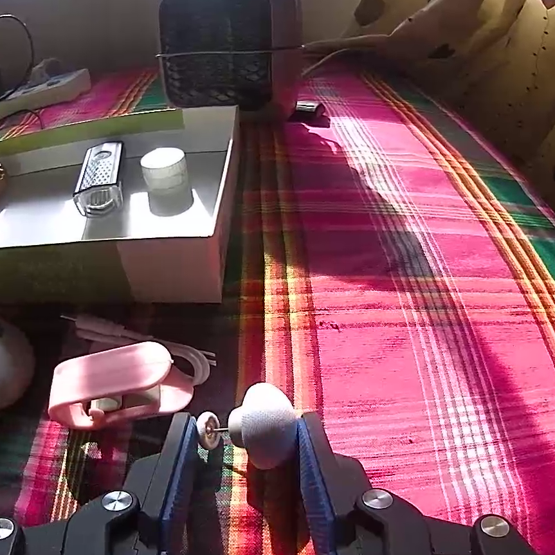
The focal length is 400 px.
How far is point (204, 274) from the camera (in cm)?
15.1
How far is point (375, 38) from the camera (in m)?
0.381
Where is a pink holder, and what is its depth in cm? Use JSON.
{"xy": [103, 388], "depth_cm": 11.8}
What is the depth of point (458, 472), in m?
0.113
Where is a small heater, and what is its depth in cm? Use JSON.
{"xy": [228, 20], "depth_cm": 22.0}
